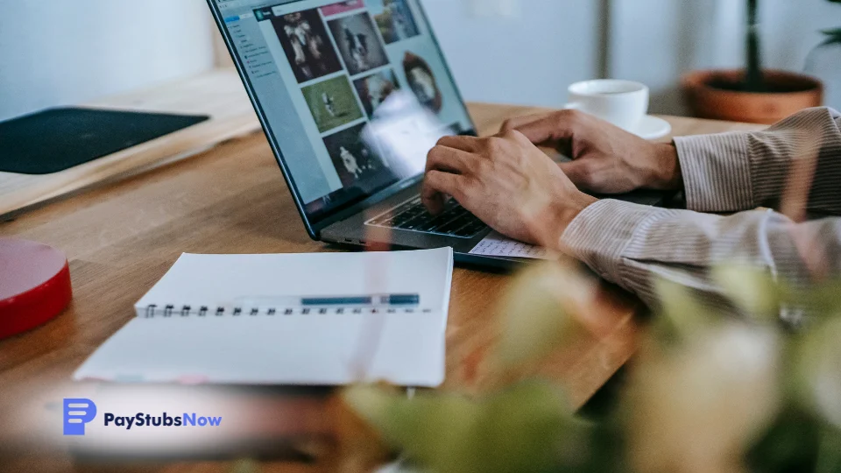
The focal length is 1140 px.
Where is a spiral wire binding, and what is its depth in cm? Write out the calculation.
Location: (265, 312)
Edges: (144, 312), (430, 312)
Apparent size = 430 - 144 = 286 px
Physical size: about 20.6 cm
Distance = focal length * physical size / apparent size = 1140 * 20.6 / 286 = 82.1 cm
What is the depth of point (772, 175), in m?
1.050
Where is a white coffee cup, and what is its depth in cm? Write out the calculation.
Location: (611, 101)
Edges: (569, 93), (647, 108)
Apparent size = sqrt((647 - 569)^2 + (108 - 93)^2) = 79 px
Physical size: about 8.9 cm
Distance = focal length * physical size / apparent size = 1140 * 8.9 / 79 = 128.4 cm
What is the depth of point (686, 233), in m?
0.849
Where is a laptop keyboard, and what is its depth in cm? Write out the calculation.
Location: (430, 222)
Edges: (366, 222), (486, 225)
Apparent size = sqrt((486 - 366)^2 + (225 - 222)^2) = 120 px
Physical size: about 10.6 cm
Distance = focal length * physical size / apparent size = 1140 * 10.6 / 120 = 100.7 cm
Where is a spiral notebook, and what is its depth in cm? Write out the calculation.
Location: (286, 321)
Edges: (74, 374), (447, 306)
Apparent size = sqrt((447 - 74)^2 + (374 - 306)^2) = 379 px
Physical size: about 26.5 cm
Distance = focal length * physical size / apparent size = 1140 * 26.5 / 379 = 79.7 cm
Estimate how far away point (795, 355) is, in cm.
47.8
